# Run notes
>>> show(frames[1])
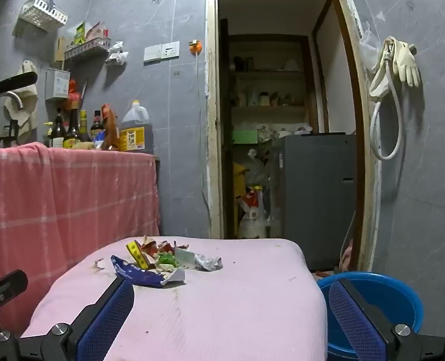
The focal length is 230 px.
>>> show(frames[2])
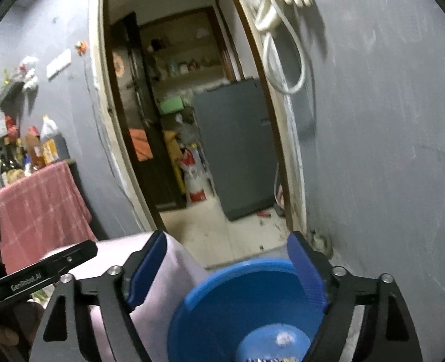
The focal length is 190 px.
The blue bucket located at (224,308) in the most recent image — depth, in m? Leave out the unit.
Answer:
0.316
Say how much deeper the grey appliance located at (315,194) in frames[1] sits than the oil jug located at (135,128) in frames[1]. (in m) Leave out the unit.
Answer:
0.382
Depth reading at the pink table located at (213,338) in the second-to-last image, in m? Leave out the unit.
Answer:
0.203
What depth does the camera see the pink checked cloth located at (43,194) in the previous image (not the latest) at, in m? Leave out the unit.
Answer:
0.339
